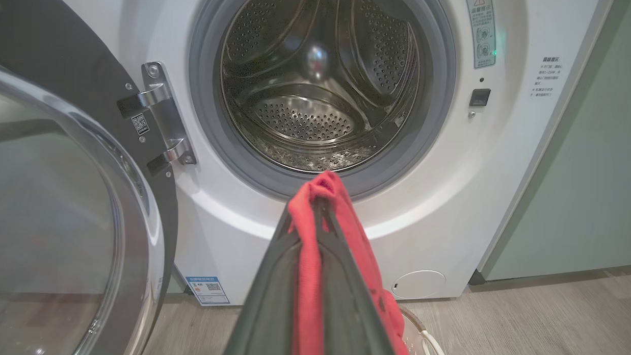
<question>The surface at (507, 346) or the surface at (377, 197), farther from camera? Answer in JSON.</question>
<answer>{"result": "surface at (507, 346)"}</answer>
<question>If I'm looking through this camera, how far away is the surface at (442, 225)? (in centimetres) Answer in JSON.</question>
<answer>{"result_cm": 43.0}</answer>
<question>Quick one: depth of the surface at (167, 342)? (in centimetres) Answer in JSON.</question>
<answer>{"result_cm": 57.5}</answer>
